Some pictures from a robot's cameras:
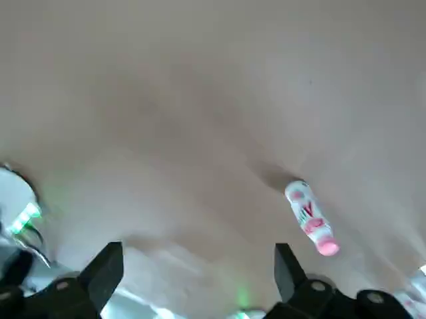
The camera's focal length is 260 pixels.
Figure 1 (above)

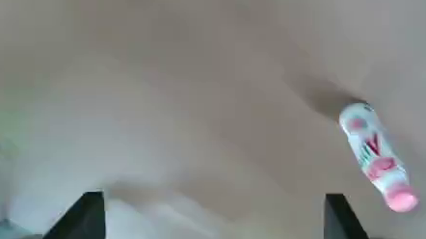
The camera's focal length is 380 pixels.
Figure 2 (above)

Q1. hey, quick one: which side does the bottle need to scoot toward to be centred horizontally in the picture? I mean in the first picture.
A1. left

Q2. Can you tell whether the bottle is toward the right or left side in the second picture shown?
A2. right

